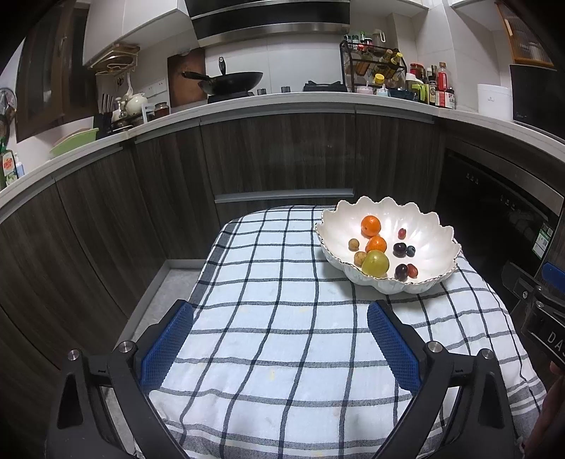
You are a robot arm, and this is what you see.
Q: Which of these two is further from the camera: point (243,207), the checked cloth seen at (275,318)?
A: point (243,207)
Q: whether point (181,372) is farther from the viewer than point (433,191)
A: no
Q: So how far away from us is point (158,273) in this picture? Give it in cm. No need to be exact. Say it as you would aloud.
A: one hundred three centimetres
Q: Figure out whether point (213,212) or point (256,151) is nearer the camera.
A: point (256,151)
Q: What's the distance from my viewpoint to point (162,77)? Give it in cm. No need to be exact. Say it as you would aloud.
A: ninety-eight centimetres
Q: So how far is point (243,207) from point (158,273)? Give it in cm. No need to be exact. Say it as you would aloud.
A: sixty centimetres
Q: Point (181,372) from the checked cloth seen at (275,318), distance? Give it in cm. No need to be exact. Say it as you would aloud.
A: sixteen centimetres
